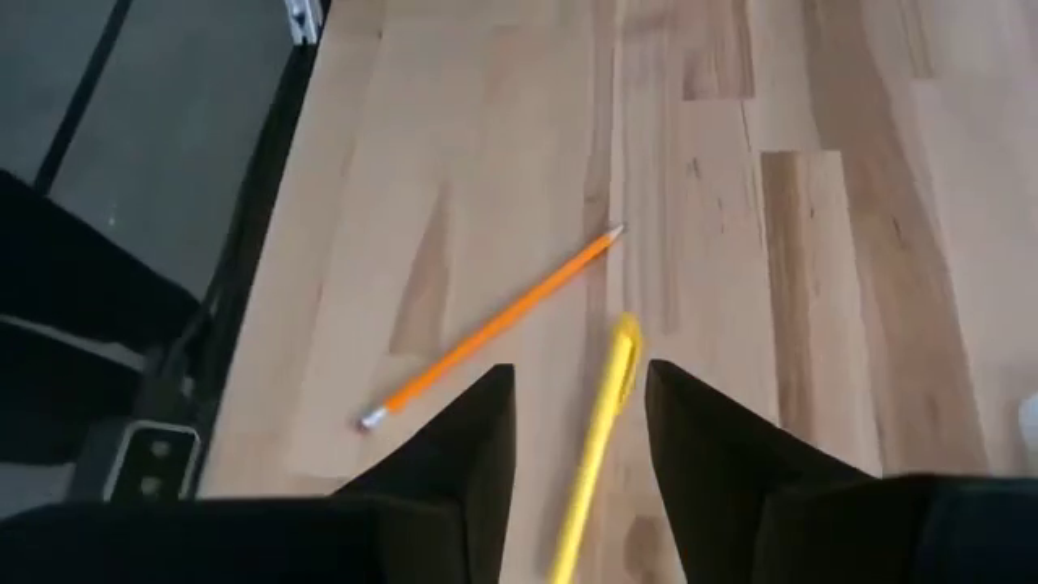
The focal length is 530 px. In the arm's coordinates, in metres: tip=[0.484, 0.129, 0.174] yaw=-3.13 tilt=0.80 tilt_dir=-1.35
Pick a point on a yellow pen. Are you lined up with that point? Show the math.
Yellow pen: at (599, 437)
Spot straight below the gripper: (619, 467)
Error right in the picture: about -0.009 m
Error up in the picture: about 0.014 m
Picture right, in the arm's axes = (cos(yaw), sin(yaw)) = (cos(-3.13), sin(-3.13)) = (-1.000, -0.012)
Picture up, in the arm's axes = (-sin(yaw), cos(yaw)) = (0.012, -1.000)
Move = error right * picture right + error up * picture up = -0.009 * (-1.000, -0.012) + 0.014 * (0.012, -1.000) = (0.009, -0.014) m
New position = tip + move = (0.484, 0.129) + (0.009, -0.014) = (0.493, 0.115) m
Length of the move = sqrt(0.009^2 + (-0.014)^2) = 0.017 m
Lined up (within 0.02 m)? 0.017 < 0.02, so yes
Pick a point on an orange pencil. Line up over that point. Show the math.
Orange pencil: at (485, 331)
Spot straight below the gripper: (619, 467)
Error right in the picture: about -0.069 m
Error up in the picture: about 0.074 m
Picture right, in the arm's axes = (cos(yaw), sin(yaw)) = (cos(-3.13), sin(-3.13)) = (-1.000, -0.012)
Picture up, in the arm's axes = (-sin(yaw), cos(yaw)) = (0.012, -1.000)
Move = error right * picture right + error up * picture up = -0.069 * (-1.000, -0.012) + 0.074 * (0.012, -1.000) = (0.070, -0.073) m
New position = tip + move = (0.484, 0.129) + (0.070, -0.073) = (0.554, 0.056) m
Length of the move = sqrt(0.070^2 + (-0.073)^2) = 0.101 m
Lined up to begin with (within 0.02 m)? 0.101 >= 0.02, so no
